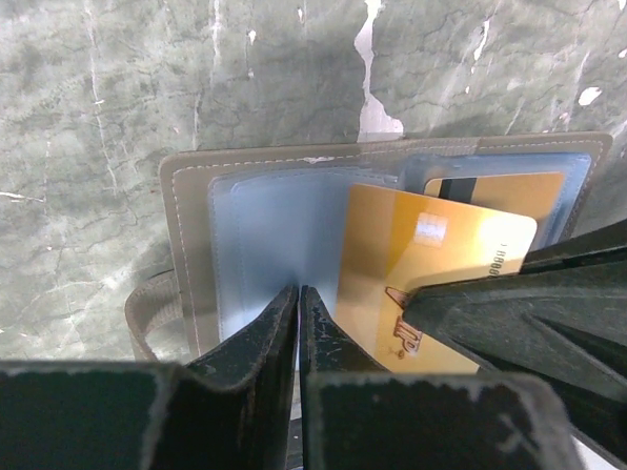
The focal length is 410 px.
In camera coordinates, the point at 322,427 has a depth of 3 cm.
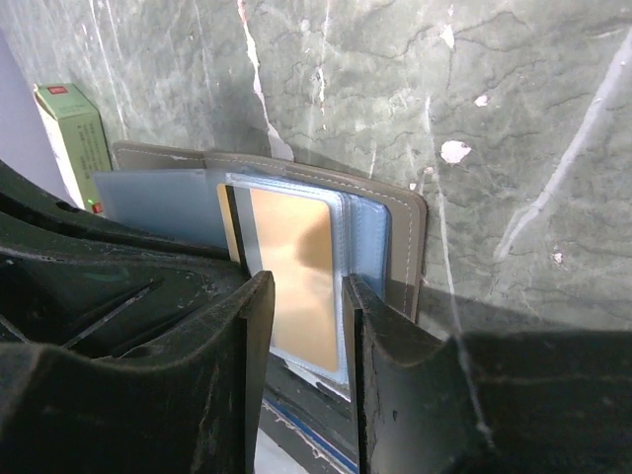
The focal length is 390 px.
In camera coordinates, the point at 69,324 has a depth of 16 cm.
